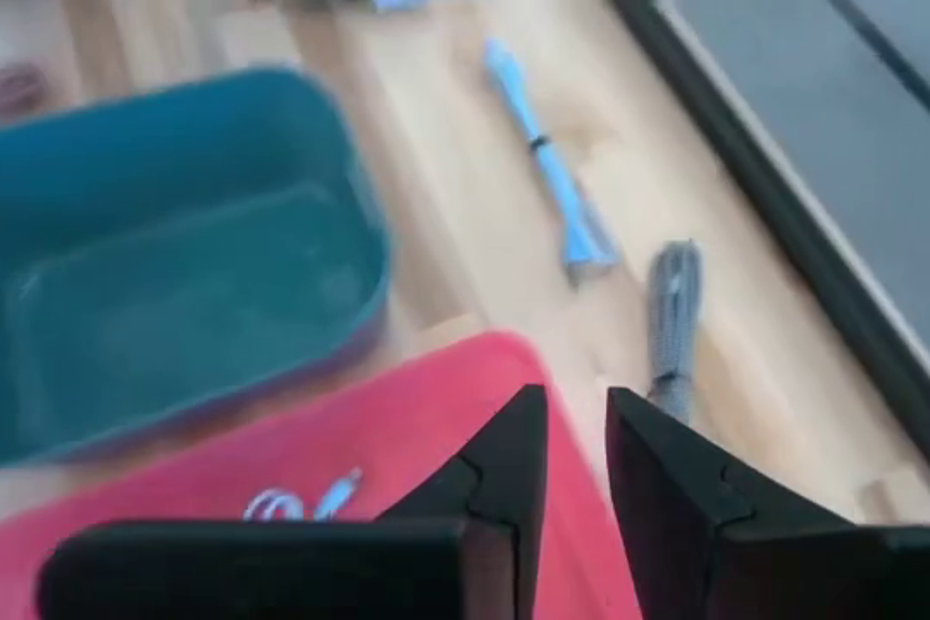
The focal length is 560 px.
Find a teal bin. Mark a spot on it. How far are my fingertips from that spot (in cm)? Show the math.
Where the fingertips would meet: at (579, 406), depth ~ 10.9 cm
Teal bin: at (181, 247), depth ~ 30.3 cm
Ahead = object depth - fingertip depth = 30.3 - 10.9 = 19.4 cm
Right of the fingertips ~ -19.7 cm
Down from the fingertips ~ -5.3 cm
Total distance = sqrt(ahead**2 + right**2 + down**2) = sqrt(19.4**2 + (-19.7)**2 + (-5.3)**2) = 28.2 cm
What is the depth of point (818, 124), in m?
1.394
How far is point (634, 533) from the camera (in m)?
0.085
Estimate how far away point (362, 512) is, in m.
0.260
